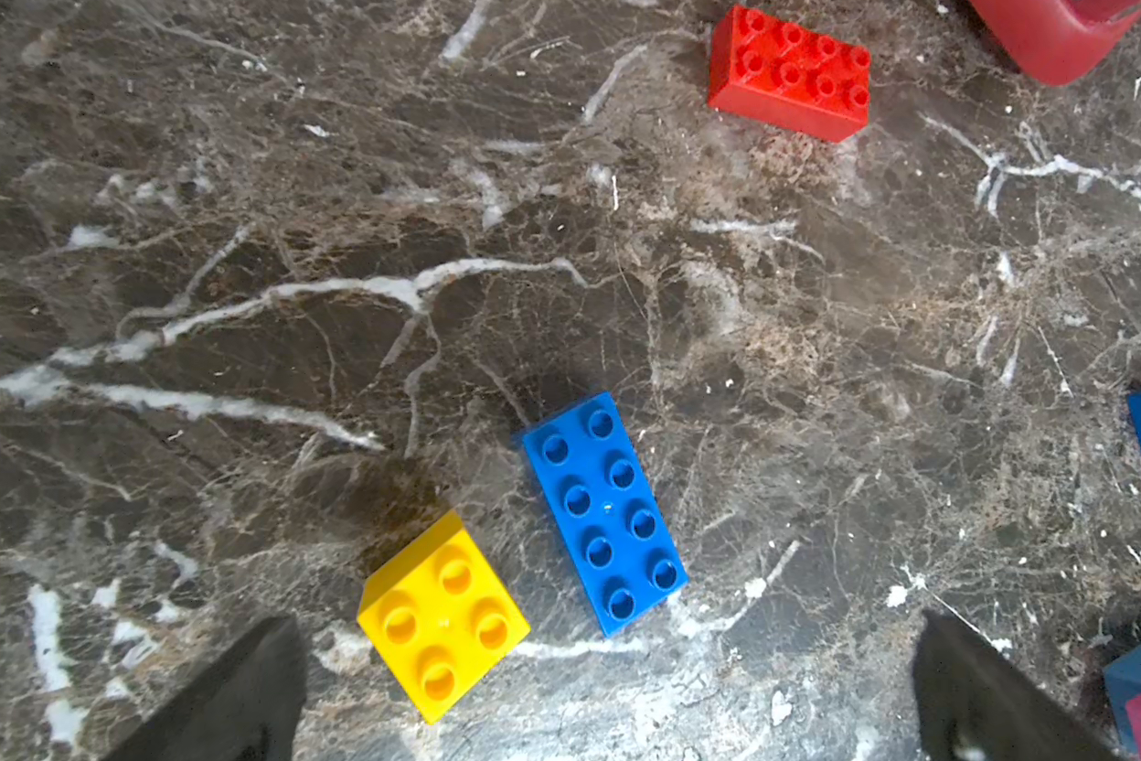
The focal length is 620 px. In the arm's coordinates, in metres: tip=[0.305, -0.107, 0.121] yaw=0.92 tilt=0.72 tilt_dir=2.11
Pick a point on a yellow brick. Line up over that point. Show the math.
Yellow brick: pixel (442, 617)
Spot straight below the gripper: (501, 539)
Gap right in the picture ~ -0.020 m
Gap up in the picture ~ -0.012 m
Picture right, in the arm's axes = (cos(yaw), sin(yaw)) = (cos(0.92), sin(0.92)) = (0.606, 0.796)
Picture up, in the arm's axes = (-sin(yaw), cos(yaw)) = (-0.796, 0.606)
Move = gap right * picture right + gap up * picture up = -0.020 * (0.606, 0.796) + (-0.012) * (-0.796, 0.606) = (-0.003, -0.023) m
New position = tip + move = (0.305, -0.107) + (-0.003, -0.023) = (0.302, -0.130) m
Distance to move = sqrt((-0.003)**2 + (-0.023)**2) = 0.023 m
Lined up before the move (within 0.02 m)? 0.023 >= 0.02, so no
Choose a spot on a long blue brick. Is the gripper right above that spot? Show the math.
Long blue brick: pixel (603, 510)
Spot straight below the gripper: (501, 539)
Gap right in the picture ~ 0.028 m
Gap up in the picture ~ 0.009 m
Picture right, in the arm's axes = (cos(yaw), sin(yaw)) = (cos(0.92), sin(0.92)) = (0.606, 0.796)
Picture up, in the arm's axes = (-sin(yaw), cos(yaw)) = (-0.796, 0.606)
Move = gap right * picture right + gap up * picture up = 0.028 * (0.606, 0.796) + 0.009 * (-0.796, 0.606) = (0.010, 0.028) m
New position = tip + move = (0.305, -0.107) + (0.010, 0.028) = (0.315, -0.079) m
Distance to move = sqrt(0.010**2 + 0.028**2) = 0.030 m
Lined up (within 0.02 m)? 0.030 >= 0.02, so no
